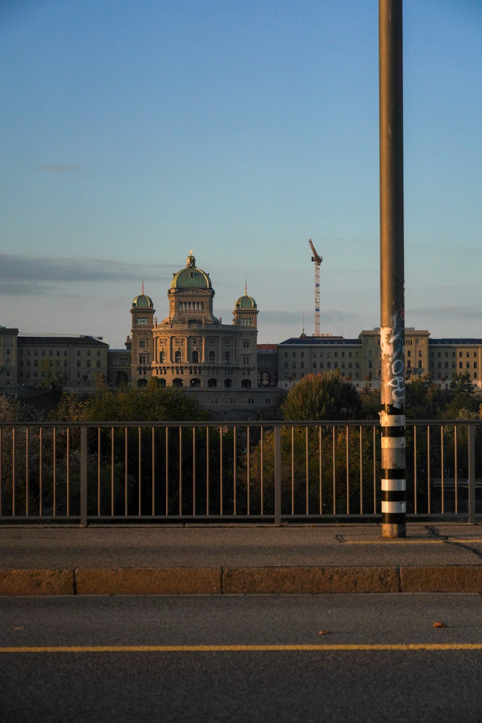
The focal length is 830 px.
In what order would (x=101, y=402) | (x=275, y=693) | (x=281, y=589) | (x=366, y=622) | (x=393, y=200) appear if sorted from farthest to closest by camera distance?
(x=101, y=402)
(x=393, y=200)
(x=281, y=589)
(x=366, y=622)
(x=275, y=693)

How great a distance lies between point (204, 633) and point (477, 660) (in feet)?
5.93

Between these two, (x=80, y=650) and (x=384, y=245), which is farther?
(x=384, y=245)

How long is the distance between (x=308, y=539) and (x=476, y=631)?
318 cm

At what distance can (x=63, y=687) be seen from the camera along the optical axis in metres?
4.56

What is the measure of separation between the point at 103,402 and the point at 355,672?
63184 mm

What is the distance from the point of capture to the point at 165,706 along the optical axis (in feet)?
14.1

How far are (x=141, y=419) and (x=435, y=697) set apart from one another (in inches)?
2399

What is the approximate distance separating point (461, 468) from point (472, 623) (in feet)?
22.3

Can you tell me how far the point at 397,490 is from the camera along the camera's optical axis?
8.50 m

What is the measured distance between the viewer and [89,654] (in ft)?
16.9

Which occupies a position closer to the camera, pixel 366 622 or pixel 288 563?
pixel 366 622

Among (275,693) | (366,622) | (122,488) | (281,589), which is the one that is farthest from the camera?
(122,488)

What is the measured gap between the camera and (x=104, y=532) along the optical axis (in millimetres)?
9328

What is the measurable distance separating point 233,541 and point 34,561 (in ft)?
6.92

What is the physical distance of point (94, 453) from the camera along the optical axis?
3778 cm

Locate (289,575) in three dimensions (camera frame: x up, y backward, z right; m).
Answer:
(-1.80, -6.98, 0.41)

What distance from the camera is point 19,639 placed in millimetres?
5480

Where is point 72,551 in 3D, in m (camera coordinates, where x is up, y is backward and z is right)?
(-1.83, -7.99, -1.63)

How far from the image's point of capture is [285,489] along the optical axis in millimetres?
26969

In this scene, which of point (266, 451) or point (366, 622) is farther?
point (266, 451)

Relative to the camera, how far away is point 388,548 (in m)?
8.02

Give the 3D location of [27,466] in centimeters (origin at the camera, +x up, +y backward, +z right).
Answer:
(-125, -984, -253)
